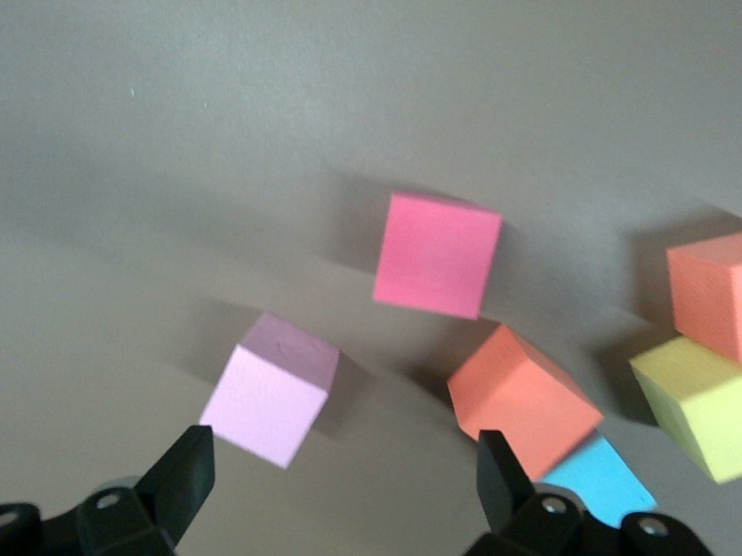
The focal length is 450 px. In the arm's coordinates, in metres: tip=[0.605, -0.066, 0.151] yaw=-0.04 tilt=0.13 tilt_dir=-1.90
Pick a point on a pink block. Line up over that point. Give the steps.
Pink block: pixel (269, 388)
Going straight down, the gripper lands at: (367, 324)
Gap right in the image ≈ -0.055 m
Gap up in the image ≈ -0.019 m
Image right, in the arm's axes = (cos(yaw), sin(yaw)) = (cos(-0.04), sin(-0.04)) = (0.999, -0.040)
Image up, in the arm's axes = (-sin(yaw), cos(yaw)) = (0.040, 0.999)
Move = gap right × image right + gap up × image up = -0.055 × (0.999, -0.040) + (-0.019) × (0.040, 0.999) = (-0.056, -0.017) m
Target = tip + move = (0.605, -0.066) + (-0.056, -0.017) = (0.549, -0.083) m
Distance to move = √((-0.056)² + (-0.017)²) = 0.059 m
Already lined up (within 0.02 m)? 0.059 ≥ 0.02, so no
